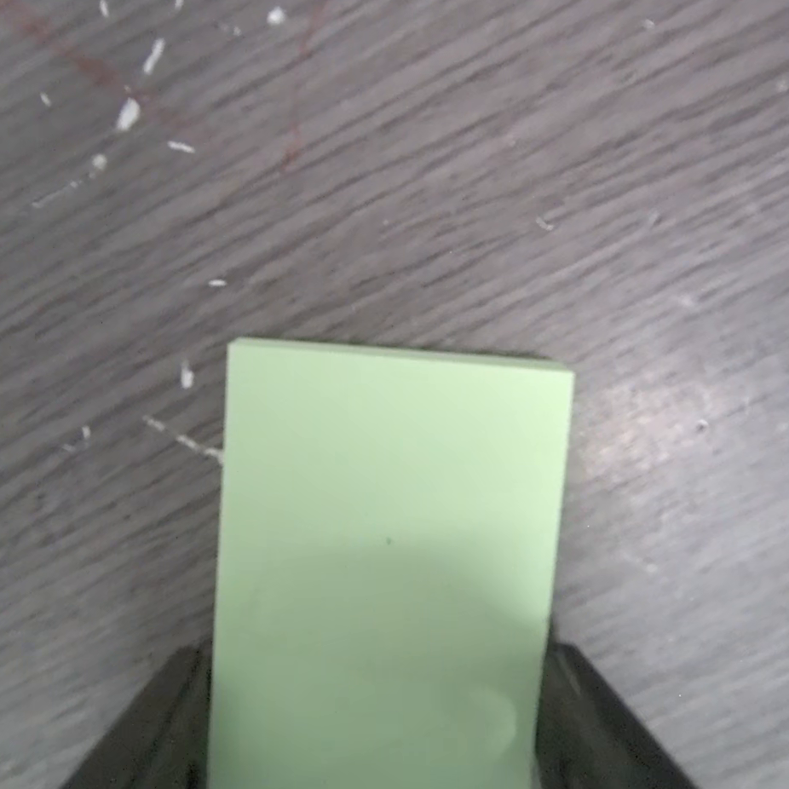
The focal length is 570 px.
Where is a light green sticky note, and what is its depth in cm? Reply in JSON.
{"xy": [390, 456], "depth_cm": 8.4}
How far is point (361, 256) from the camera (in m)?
0.090
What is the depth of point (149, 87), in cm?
8.7
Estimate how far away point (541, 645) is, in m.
0.086
